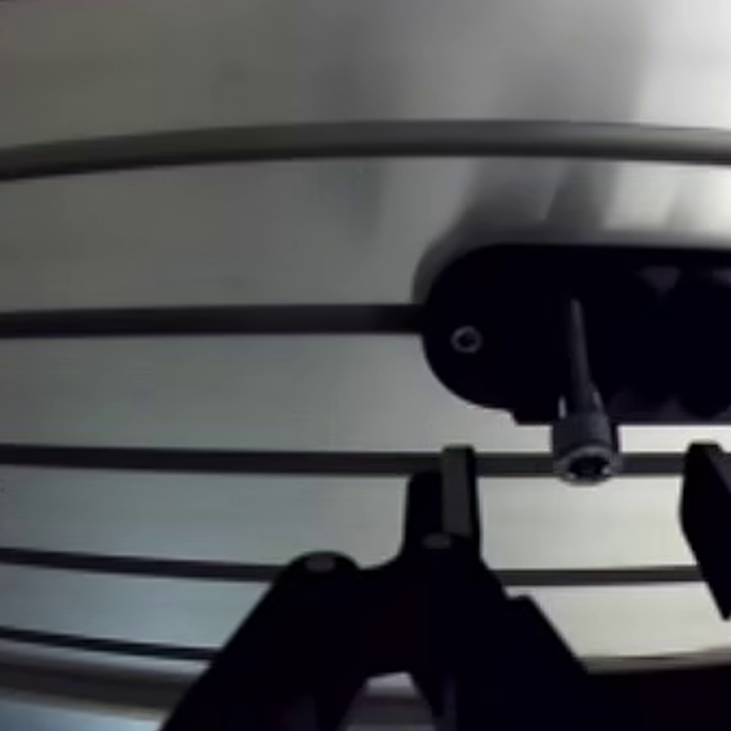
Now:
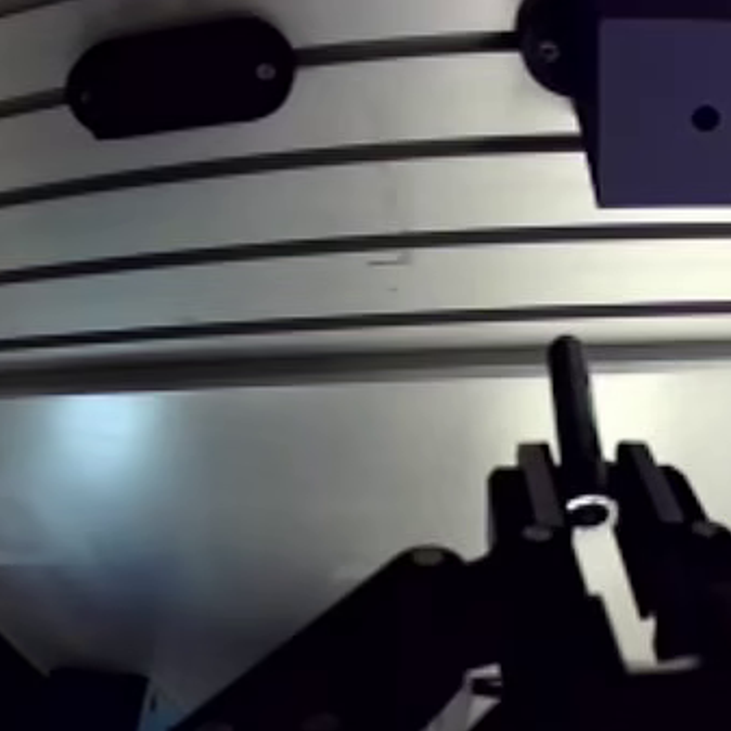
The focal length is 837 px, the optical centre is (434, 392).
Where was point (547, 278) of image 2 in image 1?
out of view
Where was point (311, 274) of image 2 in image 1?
[678, 606]
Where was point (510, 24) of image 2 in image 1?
out of view
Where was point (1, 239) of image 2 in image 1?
[199, 518]
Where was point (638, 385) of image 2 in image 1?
out of view
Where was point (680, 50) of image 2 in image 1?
out of view
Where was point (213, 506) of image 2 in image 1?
out of view
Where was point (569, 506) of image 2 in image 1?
on the gripper
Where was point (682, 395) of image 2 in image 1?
out of view
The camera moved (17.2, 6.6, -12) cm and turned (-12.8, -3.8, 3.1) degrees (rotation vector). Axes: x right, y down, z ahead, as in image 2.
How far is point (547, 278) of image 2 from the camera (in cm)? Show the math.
Same point in image 1: out of view, so can't triangulate
Estimated depth ≈ 40.6 cm
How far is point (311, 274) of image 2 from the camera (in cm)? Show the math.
Same point in image 1: (678, 606)
Lens distortion: too large to triangulate
Estimated depth ≈ 41.0 cm
